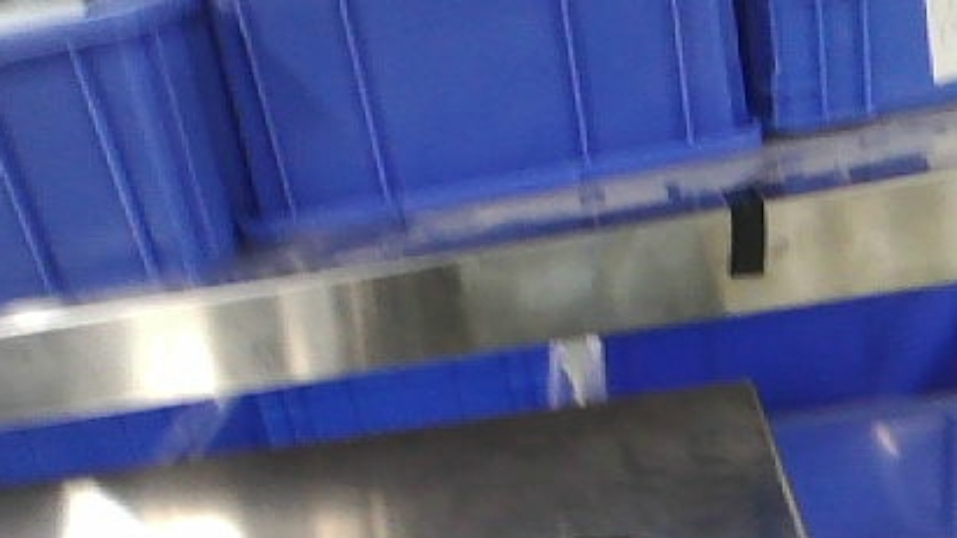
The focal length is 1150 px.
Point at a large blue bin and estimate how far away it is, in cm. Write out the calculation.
Location: (548, 45)
Edges: (239, 109), (729, 7)
Span in pixels = sqrt((729 - 239)^2 + (109 - 7)^2) = 501 px
Physical span: about 30.7 cm
Distance = focal length * physical span / span in pixels = 1150 * 30.7 / 501 = 70.5 cm
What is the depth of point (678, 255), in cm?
60.4
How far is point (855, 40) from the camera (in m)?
0.709
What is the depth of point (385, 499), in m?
0.601
